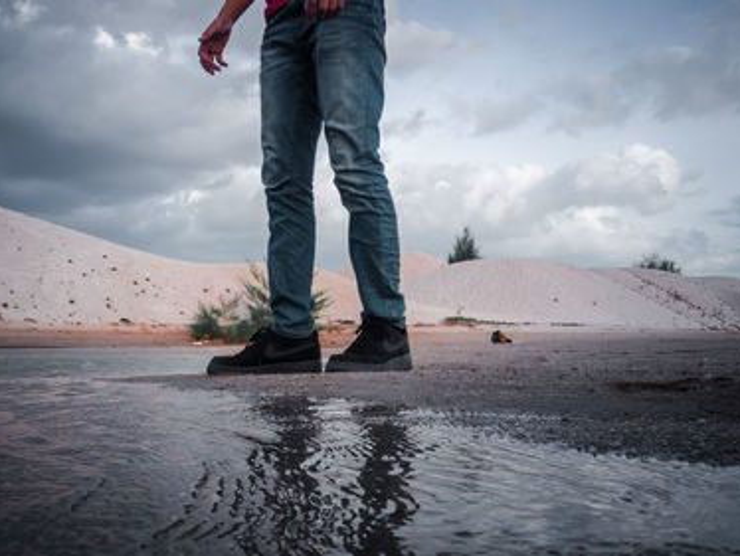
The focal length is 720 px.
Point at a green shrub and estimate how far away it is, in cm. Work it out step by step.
Position in the image: (250, 305)
Opposite edges: (190, 325), (325, 291)
Apparent size = √((325 - 190)² + (325 - 291)²) = 139 px
Real size ≈ 95.3 cm
Distance = focal length × real size / apparent size = 720 × 95.3 / 139 = 493.6 cm
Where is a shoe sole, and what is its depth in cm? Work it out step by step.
Position in the image: (268, 369)
Opposite edges: (206, 370), (321, 367)
Apparent size = √((321 - 206)² + (370 - 367)²) = 115 px
Real size ≈ 26.2 cm
Distance = focal length × real size / apparent size = 720 × 26.2 / 115 = 164.0 cm
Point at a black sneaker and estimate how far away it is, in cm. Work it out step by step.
Position in the image: (272, 355)
Opposite edges: (208, 363), (319, 349)
Apparent size = √((319 - 208)² + (363 - 349)²) = 112 px
Real size ≈ 25.5 cm
Distance = focal length × real size / apparent size = 720 × 25.5 / 112 = 163.9 cm
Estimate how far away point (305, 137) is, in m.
1.706
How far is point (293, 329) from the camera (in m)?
1.653
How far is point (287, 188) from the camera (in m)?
1.663
